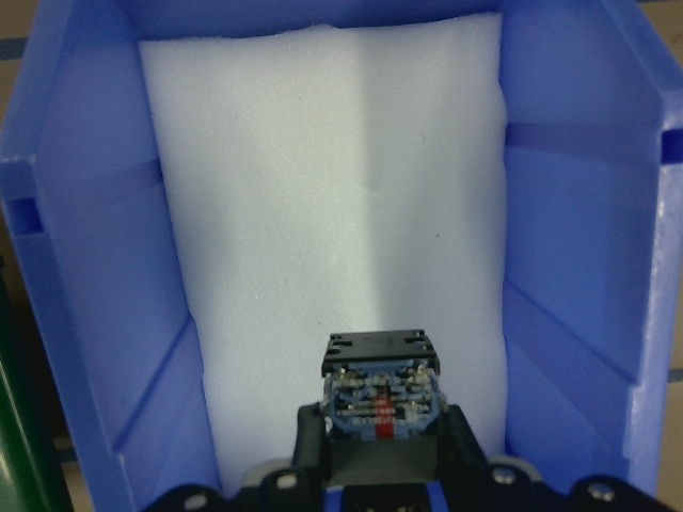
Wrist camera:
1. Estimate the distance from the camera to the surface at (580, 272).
~20.1 centimeters
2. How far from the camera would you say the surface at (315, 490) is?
~11.8 centimeters
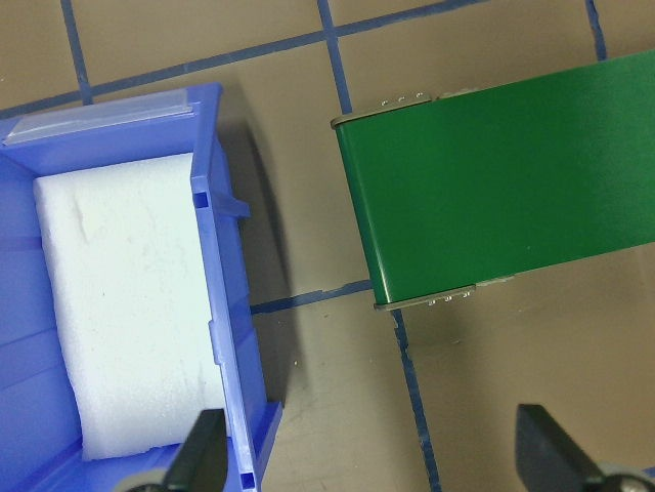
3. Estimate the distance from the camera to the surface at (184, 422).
~42.0 centimeters
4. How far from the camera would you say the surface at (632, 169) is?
~37.5 centimeters
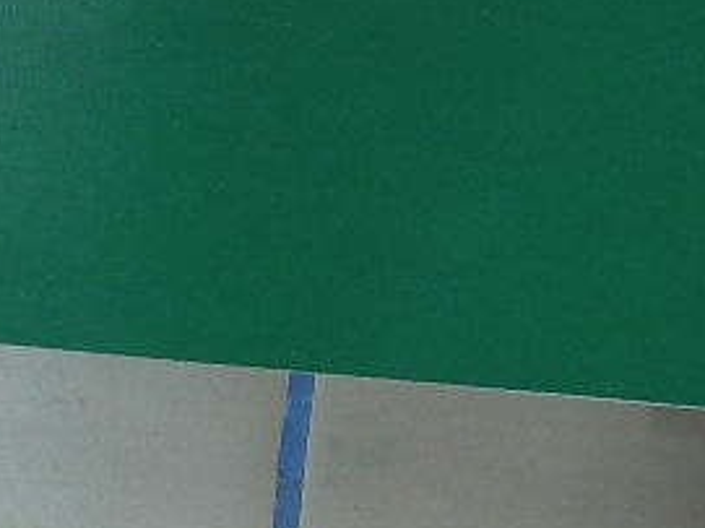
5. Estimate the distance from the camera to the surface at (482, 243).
~38.3 centimeters
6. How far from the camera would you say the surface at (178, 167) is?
~38.4 centimeters
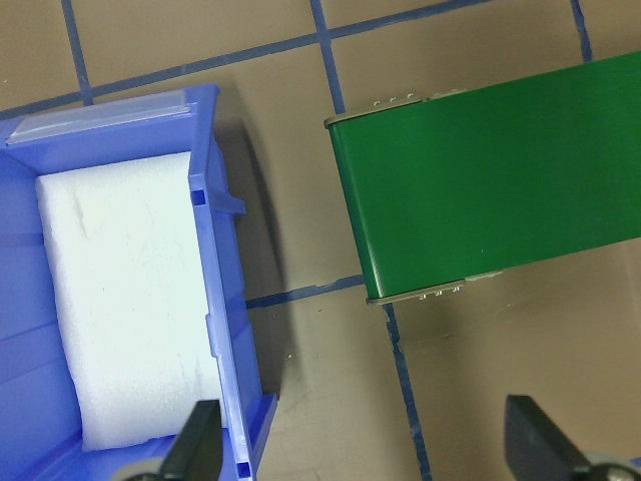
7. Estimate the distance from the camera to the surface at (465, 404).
~44.9 centimeters
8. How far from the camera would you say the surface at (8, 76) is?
~45.3 centimeters
